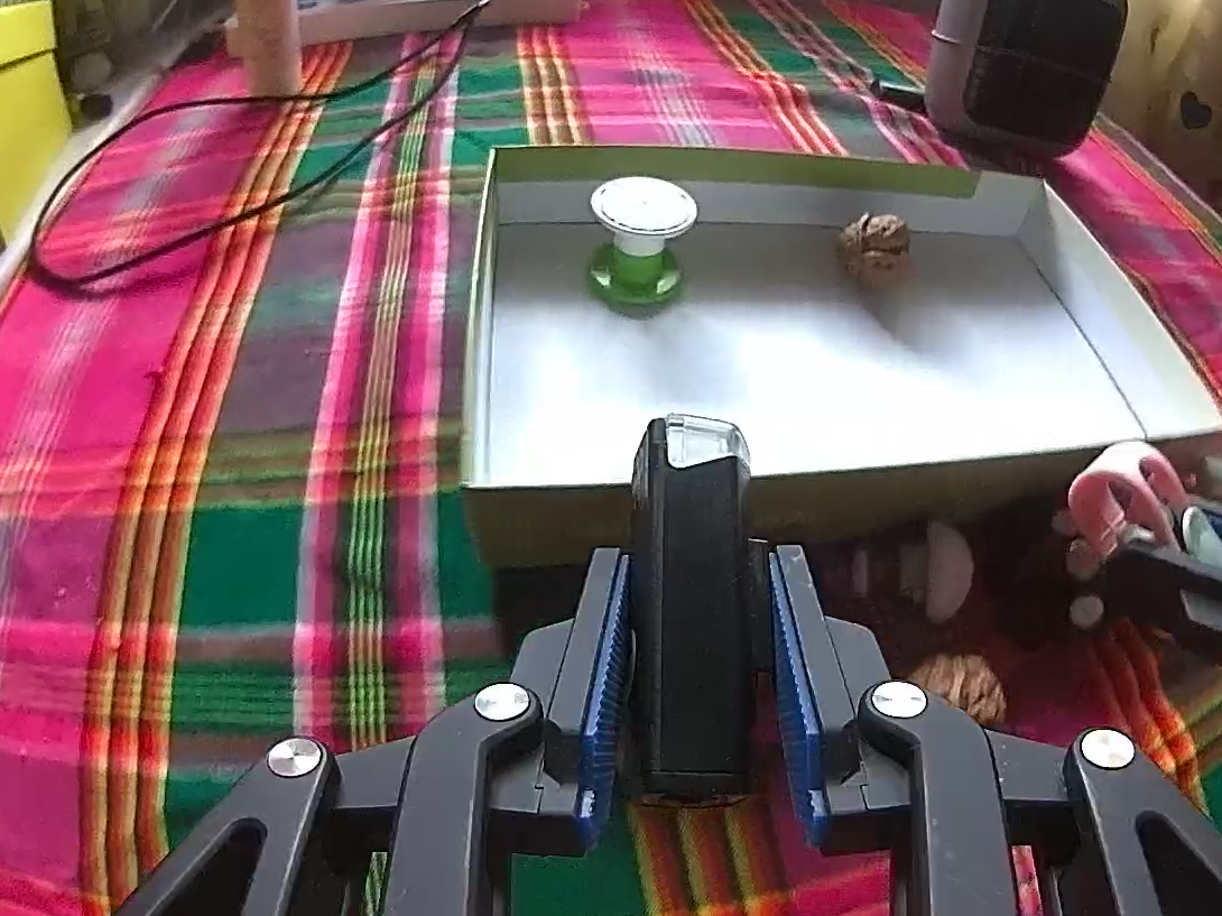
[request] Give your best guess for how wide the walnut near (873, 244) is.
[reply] 1.1 in
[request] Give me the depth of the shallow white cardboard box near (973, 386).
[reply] 9.1 in
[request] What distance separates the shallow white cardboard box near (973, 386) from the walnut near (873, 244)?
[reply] 2.5 in
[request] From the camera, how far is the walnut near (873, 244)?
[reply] 9.5 in
